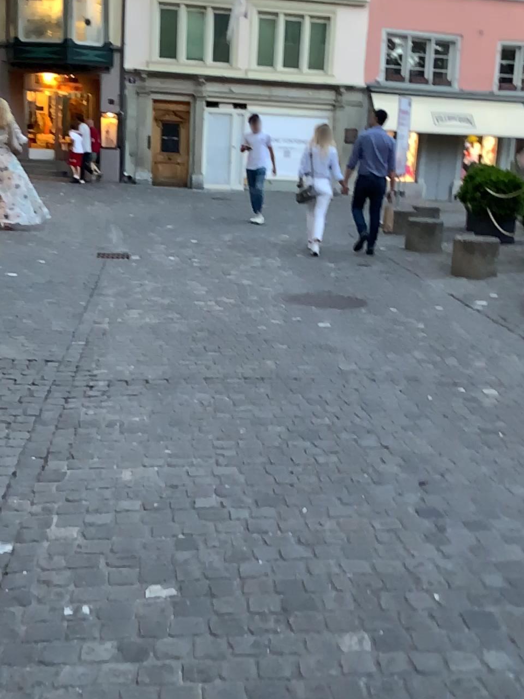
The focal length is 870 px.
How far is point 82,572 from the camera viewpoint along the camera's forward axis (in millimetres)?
2707

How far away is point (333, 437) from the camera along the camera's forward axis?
4001 mm

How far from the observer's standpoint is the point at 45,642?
7.67 feet

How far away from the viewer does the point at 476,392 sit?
486cm

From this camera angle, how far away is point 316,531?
3.02 metres

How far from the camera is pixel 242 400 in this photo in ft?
14.8

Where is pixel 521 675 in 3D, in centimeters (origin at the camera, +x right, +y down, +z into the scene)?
(67, 83, 226)

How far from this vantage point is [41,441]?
12.5ft

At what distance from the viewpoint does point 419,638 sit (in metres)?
2.40

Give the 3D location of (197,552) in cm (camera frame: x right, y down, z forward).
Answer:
(-21, 66, 286)

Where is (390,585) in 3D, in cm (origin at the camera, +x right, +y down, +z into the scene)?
(39, 72, 268)

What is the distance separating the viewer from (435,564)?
9.27 ft
